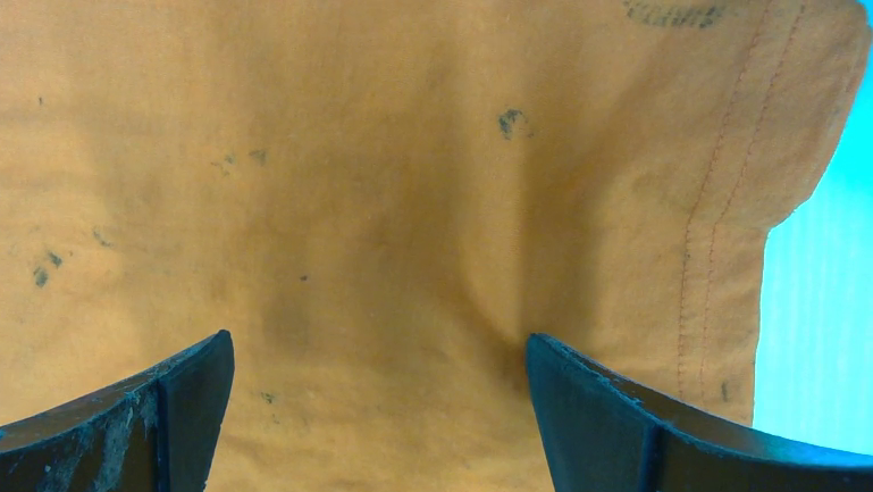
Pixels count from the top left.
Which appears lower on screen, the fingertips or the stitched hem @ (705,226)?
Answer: the fingertips
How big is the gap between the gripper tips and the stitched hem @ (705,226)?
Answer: 9.8 centimeters
